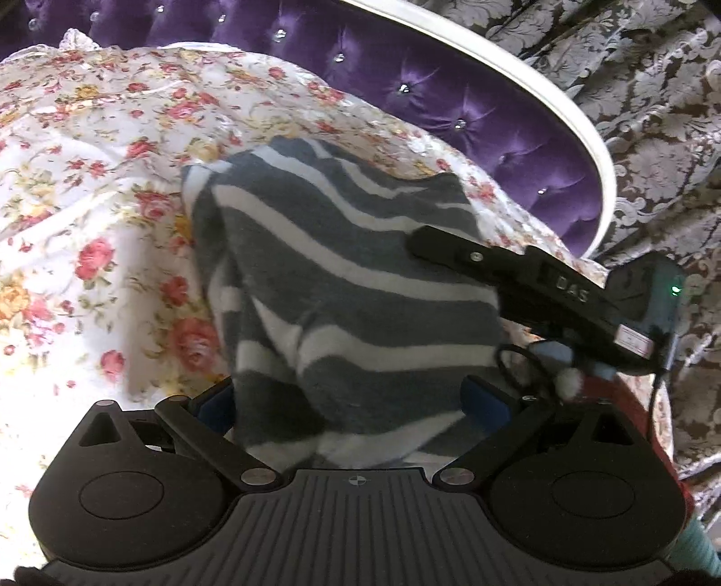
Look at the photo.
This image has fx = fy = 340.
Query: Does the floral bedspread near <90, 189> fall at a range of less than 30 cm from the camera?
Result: yes
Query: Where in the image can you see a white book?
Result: white book not visible
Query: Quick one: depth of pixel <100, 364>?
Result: 11.4 cm
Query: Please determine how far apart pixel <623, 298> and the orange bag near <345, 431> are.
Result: orange bag not visible
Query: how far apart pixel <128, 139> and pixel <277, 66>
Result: 25.1 cm
